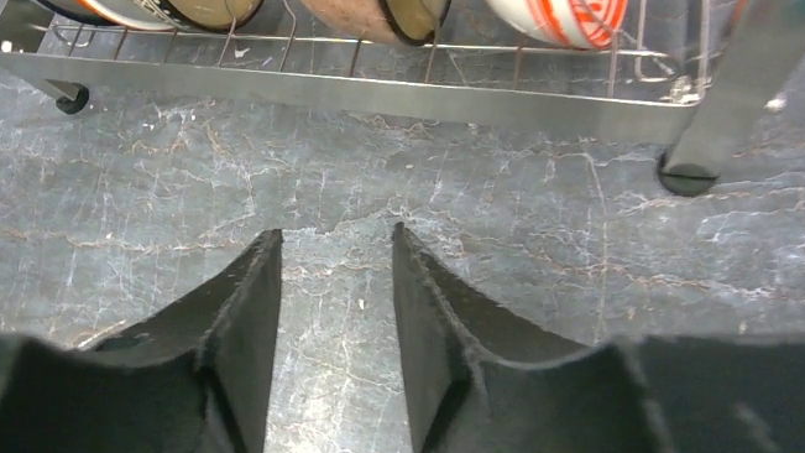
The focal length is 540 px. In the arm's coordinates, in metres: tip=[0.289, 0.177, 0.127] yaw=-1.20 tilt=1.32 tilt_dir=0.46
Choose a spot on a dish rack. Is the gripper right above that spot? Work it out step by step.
Dish rack: pixel (721, 73)
Going straight down, the gripper lands at: (418, 313)
Gap right in the picture ~ 0.115 m
Gap up in the picture ~ 0.052 m
Picture right, in the arm's axes = (cos(yaw), sin(yaw)) = (cos(-1.20), sin(-1.20)) = (0.362, -0.932)
Picture up, in the arm's axes = (-sin(yaw), cos(yaw)) = (0.932, 0.362)
Move = gap right * picture right + gap up * picture up = 0.115 * (0.362, -0.932) + 0.052 * (0.932, 0.362) = (0.090, -0.088) m
New position = tip + move = (0.289, 0.177) + (0.090, -0.088) = (0.379, 0.089) m
Length of the move = sqrt(0.090**2 + (-0.088)**2) = 0.126 m
Lined up (within 0.02 m)? 0.126 >= 0.02, so no
